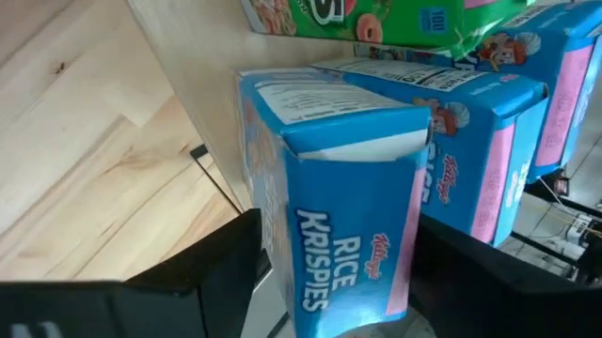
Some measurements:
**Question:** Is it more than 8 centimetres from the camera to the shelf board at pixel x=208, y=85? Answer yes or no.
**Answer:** yes

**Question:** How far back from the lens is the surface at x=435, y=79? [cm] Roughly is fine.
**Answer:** 13 centimetres

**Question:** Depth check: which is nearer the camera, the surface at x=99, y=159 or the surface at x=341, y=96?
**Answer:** the surface at x=341, y=96

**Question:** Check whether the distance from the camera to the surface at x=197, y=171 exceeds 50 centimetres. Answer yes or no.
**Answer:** no

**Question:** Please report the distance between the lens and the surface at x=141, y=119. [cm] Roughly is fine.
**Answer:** 29 centimetres

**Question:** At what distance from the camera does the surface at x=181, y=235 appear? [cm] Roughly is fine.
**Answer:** 35 centimetres

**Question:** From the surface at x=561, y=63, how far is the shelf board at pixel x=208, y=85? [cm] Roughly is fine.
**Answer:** 16 centimetres

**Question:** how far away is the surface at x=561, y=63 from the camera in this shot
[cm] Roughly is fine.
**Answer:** 12 centimetres

